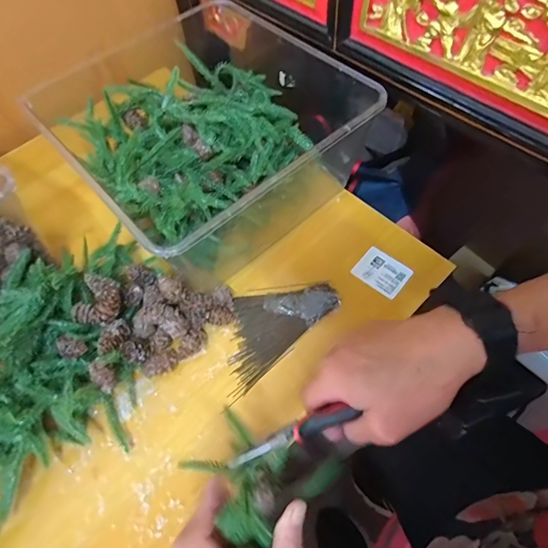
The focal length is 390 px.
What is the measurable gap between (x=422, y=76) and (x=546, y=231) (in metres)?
0.47

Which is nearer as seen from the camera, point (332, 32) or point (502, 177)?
point (332, 32)

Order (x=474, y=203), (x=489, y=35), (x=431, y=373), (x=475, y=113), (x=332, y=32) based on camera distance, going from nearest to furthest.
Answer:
(x=431, y=373) → (x=489, y=35) → (x=475, y=113) → (x=332, y=32) → (x=474, y=203)

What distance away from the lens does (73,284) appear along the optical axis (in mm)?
430

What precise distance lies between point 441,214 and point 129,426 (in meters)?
0.72

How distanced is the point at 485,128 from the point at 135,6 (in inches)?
24.60

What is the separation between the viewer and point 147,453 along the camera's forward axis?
37.9 cm

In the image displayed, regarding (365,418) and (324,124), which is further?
(324,124)

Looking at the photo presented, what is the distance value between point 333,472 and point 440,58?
39.3 centimetres

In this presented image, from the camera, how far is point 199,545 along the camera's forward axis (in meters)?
0.24

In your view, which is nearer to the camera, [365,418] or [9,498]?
[365,418]

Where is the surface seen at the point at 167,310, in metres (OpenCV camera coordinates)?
(-0.109, 0.038, 0.400)

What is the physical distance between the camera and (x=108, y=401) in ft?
1.30

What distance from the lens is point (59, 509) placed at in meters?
0.36

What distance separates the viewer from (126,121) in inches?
19.34

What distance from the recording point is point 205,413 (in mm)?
397

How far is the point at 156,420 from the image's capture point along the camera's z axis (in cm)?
39.5

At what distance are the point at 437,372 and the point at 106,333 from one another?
302mm

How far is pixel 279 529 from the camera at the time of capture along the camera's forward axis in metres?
0.25

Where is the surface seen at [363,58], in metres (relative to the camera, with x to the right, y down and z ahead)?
(0.100, -0.239, 0.433)

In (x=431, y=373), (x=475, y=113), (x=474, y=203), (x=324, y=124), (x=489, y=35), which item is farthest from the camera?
(x=474, y=203)

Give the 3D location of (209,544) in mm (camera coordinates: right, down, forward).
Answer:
(-40, 168, 242)

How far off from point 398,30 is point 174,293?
34.5 cm
